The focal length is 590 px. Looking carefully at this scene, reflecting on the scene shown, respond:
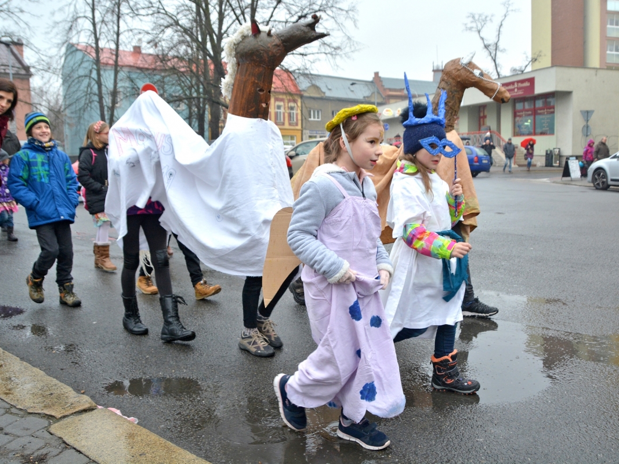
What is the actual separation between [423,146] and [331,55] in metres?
22.1

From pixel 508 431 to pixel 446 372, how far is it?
570mm

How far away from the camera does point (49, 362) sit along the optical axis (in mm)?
4143

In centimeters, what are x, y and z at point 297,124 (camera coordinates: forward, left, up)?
(7008, 138, 1274)

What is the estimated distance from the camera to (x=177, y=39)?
24.3 meters

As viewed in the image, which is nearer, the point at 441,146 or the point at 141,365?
the point at 441,146

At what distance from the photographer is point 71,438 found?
2.83 m

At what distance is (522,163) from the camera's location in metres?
36.2

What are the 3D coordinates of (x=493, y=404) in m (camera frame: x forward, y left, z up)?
(3.31, -1.04, -0.97)

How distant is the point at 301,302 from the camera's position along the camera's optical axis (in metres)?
5.59

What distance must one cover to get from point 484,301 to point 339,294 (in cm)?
317

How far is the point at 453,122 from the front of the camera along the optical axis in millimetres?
4955

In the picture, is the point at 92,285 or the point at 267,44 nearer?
the point at 267,44

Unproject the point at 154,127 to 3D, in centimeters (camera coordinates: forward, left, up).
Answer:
(429, 113, 76)

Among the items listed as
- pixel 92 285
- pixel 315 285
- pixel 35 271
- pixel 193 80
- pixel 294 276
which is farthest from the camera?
pixel 193 80

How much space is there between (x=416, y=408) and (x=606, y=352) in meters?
1.67

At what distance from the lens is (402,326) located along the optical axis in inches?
137

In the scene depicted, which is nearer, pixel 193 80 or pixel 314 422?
pixel 314 422

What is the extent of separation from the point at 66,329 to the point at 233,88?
247 centimetres

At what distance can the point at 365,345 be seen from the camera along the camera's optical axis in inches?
108

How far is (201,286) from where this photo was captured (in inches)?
232

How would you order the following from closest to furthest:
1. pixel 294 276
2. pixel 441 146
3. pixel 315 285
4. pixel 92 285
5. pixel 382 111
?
pixel 315 285
pixel 441 146
pixel 294 276
pixel 92 285
pixel 382 111

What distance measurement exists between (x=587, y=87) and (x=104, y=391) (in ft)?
120
